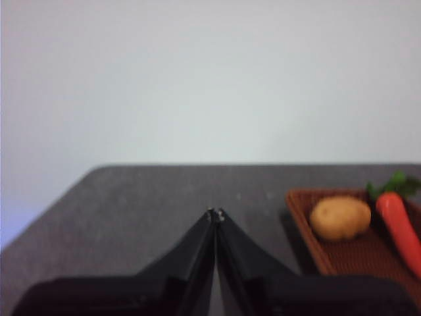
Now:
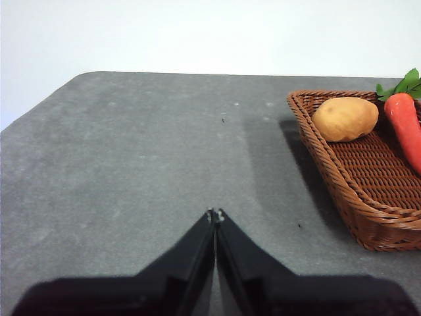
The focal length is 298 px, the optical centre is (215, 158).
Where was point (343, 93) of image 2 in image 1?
[336, 193]
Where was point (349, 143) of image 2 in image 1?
[346, 243]
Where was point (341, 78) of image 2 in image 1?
[336, 167]
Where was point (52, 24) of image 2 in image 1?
[73, 125]
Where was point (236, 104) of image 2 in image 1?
[238, 196]
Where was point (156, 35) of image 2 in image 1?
[165, 132]
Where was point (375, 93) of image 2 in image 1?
[366, 191]
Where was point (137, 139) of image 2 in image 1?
[145, 239]
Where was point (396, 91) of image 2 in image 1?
[386, 191]
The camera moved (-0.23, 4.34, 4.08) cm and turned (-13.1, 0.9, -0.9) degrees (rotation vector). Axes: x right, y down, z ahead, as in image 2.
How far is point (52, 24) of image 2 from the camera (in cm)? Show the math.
Match in image 1: (73, 125)
Lens distortion: small
Without the rotation = (73, 125) rotated by (13.1, -0.9, 0.9) degrees = (60, 50)
Shift in y = 50 - 24 = 26 px
Pixels from centre = 50 - 158 = -108 px
Depth = (focal length * move down - pixels from centre * move ahead) / shift = (298 * 4.34 - (-108) * 4.08) / 26 = (1293.32 - (-440.64)) / 26 = 1733.96 / 26 = 66.7 cm
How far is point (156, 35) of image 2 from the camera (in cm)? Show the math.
Match in image 1: (165, 132)
Lens distortion: small
Without the rotation = (165, 132) rotated by (13.1, -0.9, 0.9) degrees = (159, 60)
Shift in y = 60 - 35 = 25 px
Pixels from centre = 60 - 158 = -98 px
Depth = (focal length * move down - pixels from centre * move ahead) / shift = (298 * 4.34 - (-98) * 4.08) / 25 = (1293.32 - (-399.84)) / 25 = 1693.16 / 25 = 67.7 cm
